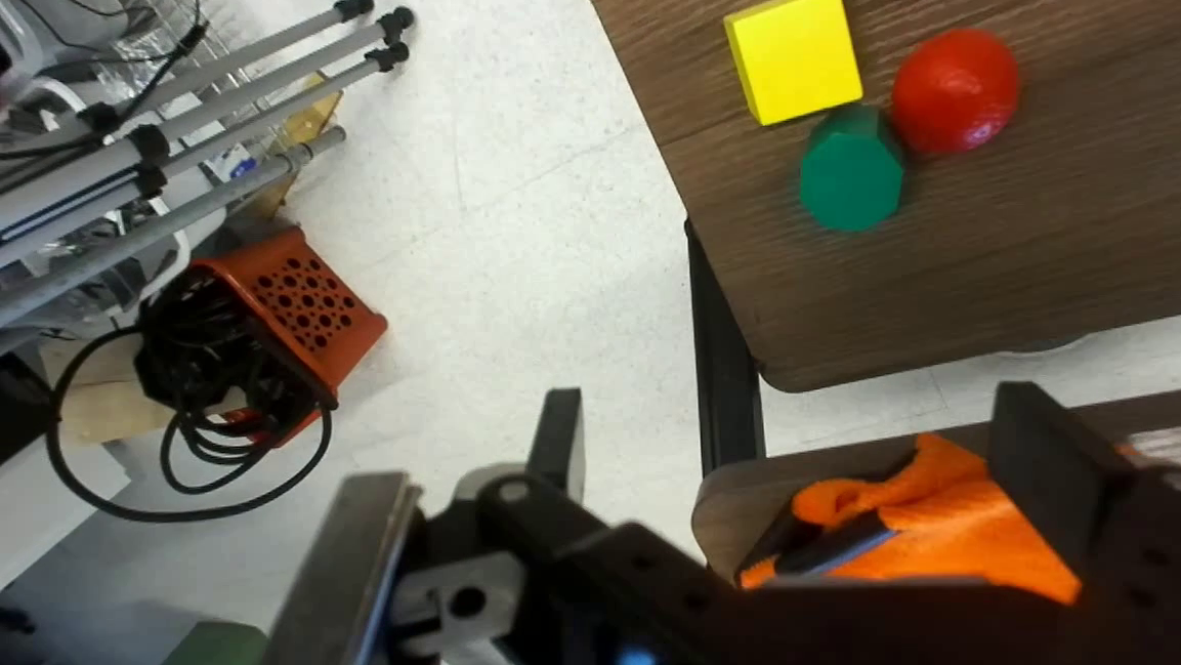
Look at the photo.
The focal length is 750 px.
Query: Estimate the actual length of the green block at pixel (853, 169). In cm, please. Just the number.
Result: 5.2
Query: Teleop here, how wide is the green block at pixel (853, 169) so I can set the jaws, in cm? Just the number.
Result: 3.6
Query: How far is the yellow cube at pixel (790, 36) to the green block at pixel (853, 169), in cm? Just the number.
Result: 5.3
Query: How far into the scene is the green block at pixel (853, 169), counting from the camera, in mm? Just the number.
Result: 278
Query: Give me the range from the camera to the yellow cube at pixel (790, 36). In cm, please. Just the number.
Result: 27.2
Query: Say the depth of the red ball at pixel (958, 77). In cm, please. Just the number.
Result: 25.6
